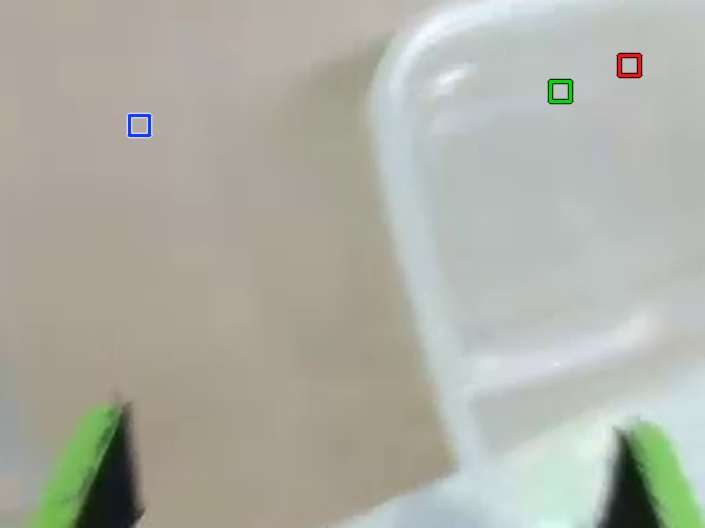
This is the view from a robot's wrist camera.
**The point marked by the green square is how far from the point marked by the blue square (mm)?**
Straight line: 206 mm.

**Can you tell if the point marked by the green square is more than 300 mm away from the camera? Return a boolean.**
true

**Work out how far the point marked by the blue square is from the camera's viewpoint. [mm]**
I'd say 380 mm.

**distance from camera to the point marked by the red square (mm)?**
About 428 mm from the camera.

